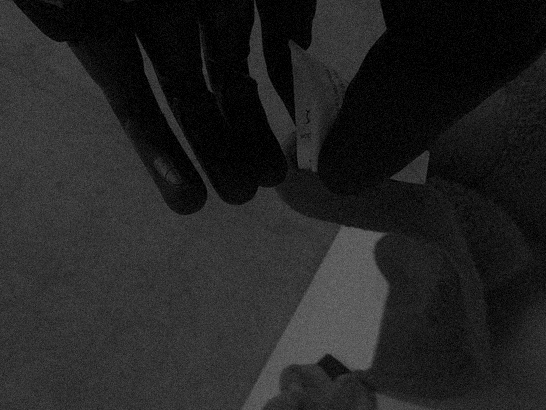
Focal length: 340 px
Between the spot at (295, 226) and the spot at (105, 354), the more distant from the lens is the spot at (295, 226).
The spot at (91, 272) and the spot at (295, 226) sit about 384 millimetres from each other.
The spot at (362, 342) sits 382 millimetres from the camera.
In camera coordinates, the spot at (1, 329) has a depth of 530 millimetres.
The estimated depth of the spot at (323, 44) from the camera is 783 millimetres.
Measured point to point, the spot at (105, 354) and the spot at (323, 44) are 779 millimetres apart.
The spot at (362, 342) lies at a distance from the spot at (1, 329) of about 557 millimetres.
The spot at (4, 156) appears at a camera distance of 573 millimetres.
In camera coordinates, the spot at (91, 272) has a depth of 576 millimetres.
